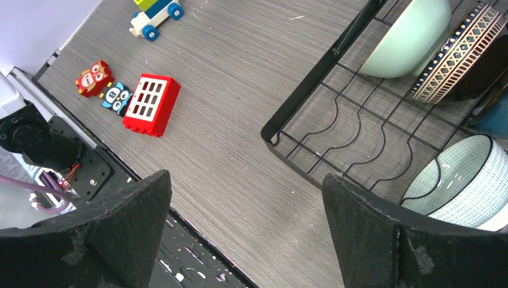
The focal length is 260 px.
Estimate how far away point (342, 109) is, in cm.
37.3
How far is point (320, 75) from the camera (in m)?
0.353
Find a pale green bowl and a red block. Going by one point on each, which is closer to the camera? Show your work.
Pale green bowl: pixel (415, 37), depth ~ 26.9 cm
Red block: pixel (157, 88), depth ~ 43.0 cm
Comparison: 26.9 < 43.0
Answer: pale green bowl
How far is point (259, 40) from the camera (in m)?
0.444
